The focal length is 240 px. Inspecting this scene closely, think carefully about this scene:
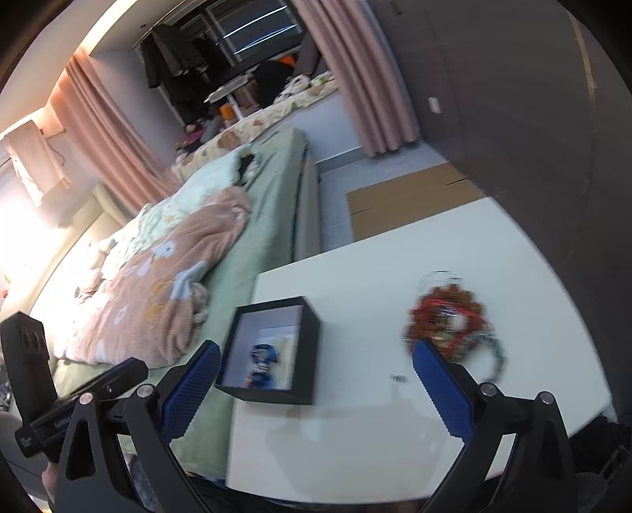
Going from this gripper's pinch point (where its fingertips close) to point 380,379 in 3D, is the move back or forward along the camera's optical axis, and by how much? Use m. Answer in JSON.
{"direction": "forward", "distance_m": 0.106}

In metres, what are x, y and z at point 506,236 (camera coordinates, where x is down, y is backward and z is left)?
(-0.048, -0.264, -0.270)

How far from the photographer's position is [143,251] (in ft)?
2.892

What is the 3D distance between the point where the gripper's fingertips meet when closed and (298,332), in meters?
0.128

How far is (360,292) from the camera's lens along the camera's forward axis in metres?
0.328

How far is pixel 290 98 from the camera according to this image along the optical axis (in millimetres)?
1399

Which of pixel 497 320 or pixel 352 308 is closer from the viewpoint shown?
pixel 497 320

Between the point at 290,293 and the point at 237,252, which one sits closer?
the point at 290,293

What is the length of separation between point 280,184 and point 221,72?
228.5 centimetres

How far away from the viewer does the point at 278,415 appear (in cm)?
25.1

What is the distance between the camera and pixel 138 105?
1.418 m

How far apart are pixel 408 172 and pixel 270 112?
1.040 meters

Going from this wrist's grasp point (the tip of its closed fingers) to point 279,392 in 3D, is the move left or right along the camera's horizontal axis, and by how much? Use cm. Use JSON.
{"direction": "left", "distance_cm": 3.7}

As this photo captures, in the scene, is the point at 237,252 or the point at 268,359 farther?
the point at 237,252

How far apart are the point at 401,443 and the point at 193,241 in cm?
61.0

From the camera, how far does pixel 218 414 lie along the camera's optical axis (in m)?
0.284

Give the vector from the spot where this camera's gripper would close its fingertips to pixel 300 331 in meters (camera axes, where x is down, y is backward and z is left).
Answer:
(0.030, -0.128, 0.018)

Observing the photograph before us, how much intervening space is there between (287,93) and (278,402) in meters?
1.926

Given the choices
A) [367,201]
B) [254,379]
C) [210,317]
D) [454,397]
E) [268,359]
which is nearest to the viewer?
[454,397]

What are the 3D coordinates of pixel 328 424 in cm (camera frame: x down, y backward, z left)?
(16.5, -22.3, -1.3)

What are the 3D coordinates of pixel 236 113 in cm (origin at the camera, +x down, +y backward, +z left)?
(-120.7, -151.5, 61.2)

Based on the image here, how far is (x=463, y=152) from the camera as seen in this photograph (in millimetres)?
960

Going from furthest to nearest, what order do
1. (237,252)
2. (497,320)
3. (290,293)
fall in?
1. (237,252)
2. (290,293)
3. (497,320)

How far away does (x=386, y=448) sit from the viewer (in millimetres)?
180

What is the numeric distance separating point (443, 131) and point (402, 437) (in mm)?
1457

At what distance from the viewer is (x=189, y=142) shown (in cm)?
198.3

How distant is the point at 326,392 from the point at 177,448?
0.864 feet
